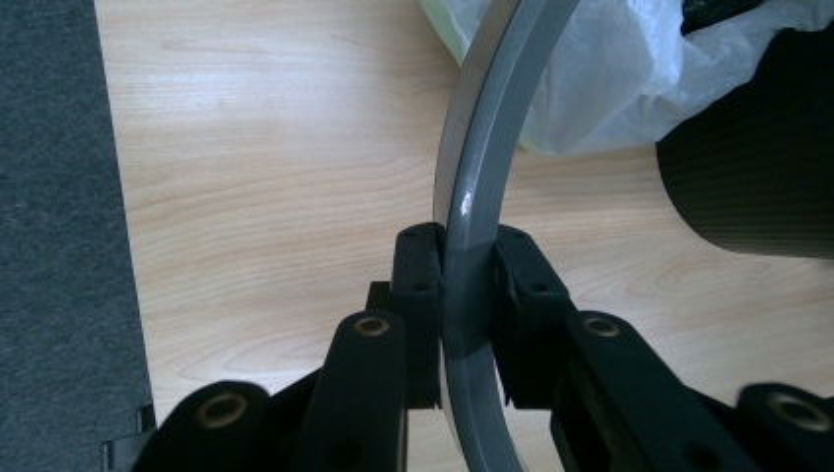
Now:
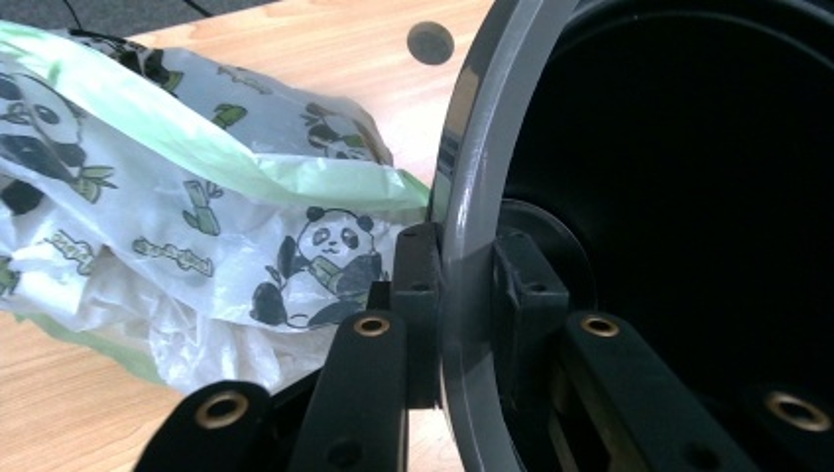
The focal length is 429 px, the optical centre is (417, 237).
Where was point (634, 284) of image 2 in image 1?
out of view
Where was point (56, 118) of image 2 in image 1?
out of view
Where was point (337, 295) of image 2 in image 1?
out of view
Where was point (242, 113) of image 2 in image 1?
out of view
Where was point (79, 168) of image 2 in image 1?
out of view
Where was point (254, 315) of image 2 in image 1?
out of view
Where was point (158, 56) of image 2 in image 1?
out of view
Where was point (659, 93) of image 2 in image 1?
out of view
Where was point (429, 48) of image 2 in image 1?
out of view
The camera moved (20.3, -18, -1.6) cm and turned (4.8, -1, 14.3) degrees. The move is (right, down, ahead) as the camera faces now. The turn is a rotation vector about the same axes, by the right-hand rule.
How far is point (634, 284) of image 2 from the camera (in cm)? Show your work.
In image 1: out of view, so can't triangulate
Depth ≈ 22.8 cm
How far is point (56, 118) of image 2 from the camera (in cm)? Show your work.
In image 1: out of view, so can't triangulate
Depth ≈ 18.6 cm
